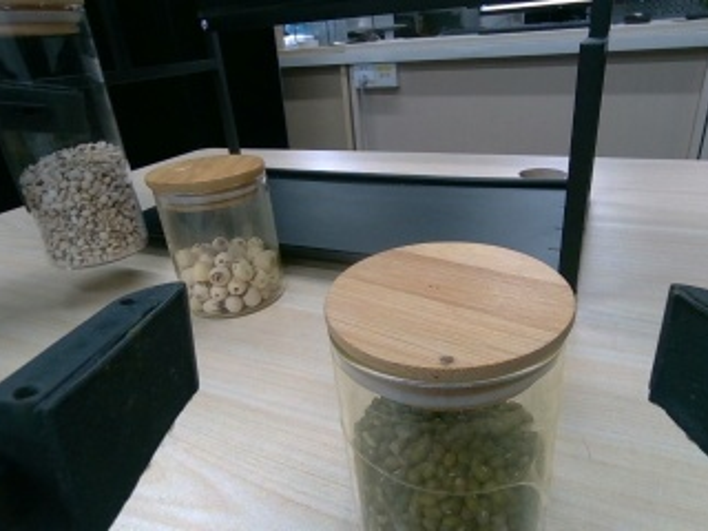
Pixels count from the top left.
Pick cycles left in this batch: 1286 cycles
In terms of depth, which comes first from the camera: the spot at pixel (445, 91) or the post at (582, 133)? From the camera's viewpoint, the closer of the spot at pixel (445, 91) and the post at (582, 133) is the post at (582, 133).
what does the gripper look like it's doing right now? It looks like it's lining up to grab the closest container, which sits between its open jaws.
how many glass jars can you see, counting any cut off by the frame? There are three glass jars in view.
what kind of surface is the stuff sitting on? It's on a light wood-grain tabletop.
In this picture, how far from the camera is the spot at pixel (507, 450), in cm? The depth of the spot at pixel (507, 450) is 11.3 cm.
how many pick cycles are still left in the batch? There are 1286 cycles left in the batch.
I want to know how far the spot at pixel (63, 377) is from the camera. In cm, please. Relative to the camera, the spot at pixel (63, 377) sits at a depth of 6.2 cm.
